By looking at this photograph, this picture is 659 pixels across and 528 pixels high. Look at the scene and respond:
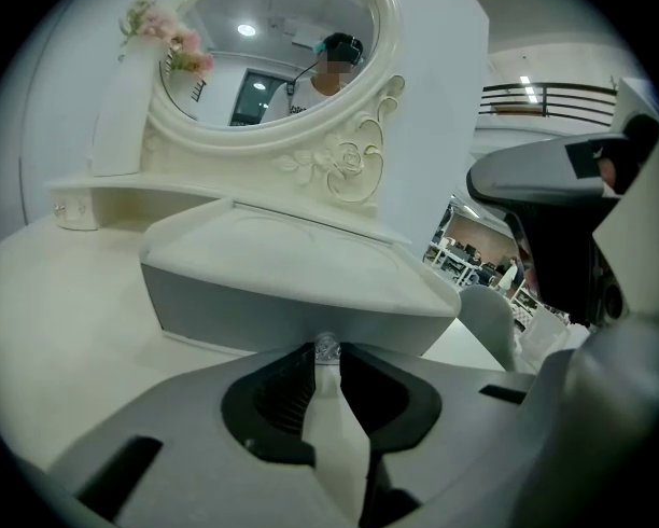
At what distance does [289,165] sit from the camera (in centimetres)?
26.6

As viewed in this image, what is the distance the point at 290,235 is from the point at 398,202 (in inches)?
13.85

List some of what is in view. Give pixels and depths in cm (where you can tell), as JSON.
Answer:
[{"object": "small clear knob", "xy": [325, 345]}, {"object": "drawer", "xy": [283, 297], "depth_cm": 8.3}]

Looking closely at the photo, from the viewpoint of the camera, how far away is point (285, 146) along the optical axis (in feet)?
0.797

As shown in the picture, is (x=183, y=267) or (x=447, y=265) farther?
(x=447, y=265)

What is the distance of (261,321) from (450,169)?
0.598 m

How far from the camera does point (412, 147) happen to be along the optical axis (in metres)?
0.324

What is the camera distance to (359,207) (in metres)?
0.339

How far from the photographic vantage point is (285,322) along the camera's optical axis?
0.092 metres

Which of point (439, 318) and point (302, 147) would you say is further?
point (302, 147)

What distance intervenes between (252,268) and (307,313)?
40 millimetres

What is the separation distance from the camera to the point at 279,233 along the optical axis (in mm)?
150

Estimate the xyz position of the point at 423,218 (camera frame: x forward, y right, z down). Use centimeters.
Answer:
(44.6, 28.7, -13.9)

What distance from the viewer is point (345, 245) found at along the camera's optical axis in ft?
0.588

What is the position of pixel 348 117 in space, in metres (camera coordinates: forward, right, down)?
(0.238, 0.036, -0.269)

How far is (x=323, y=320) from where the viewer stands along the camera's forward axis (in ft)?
0.312

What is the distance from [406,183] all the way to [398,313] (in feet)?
1.280

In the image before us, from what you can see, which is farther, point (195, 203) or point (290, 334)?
point (195, 203)
